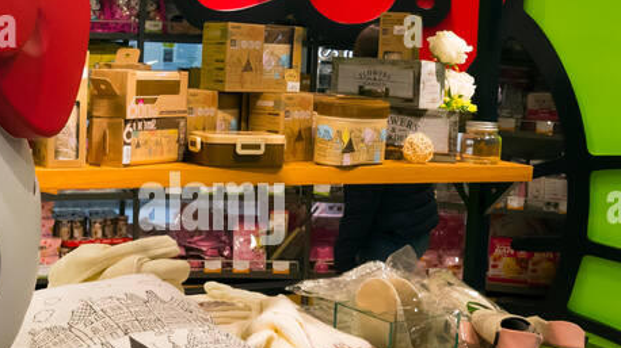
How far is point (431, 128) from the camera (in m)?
2.602
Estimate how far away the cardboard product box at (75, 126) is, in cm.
204.1
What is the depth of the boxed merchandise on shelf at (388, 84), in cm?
262.1
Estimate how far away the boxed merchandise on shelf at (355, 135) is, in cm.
232.2
